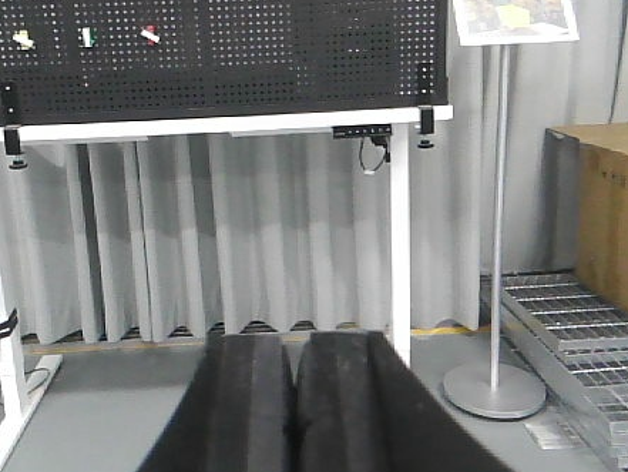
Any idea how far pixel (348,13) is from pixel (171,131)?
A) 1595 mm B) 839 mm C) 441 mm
C

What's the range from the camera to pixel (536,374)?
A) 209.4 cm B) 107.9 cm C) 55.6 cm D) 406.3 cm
A

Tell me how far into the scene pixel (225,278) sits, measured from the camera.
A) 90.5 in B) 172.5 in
A

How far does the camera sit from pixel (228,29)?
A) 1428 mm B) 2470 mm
A

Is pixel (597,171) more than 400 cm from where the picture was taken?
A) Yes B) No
B

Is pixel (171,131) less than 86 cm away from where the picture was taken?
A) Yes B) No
B

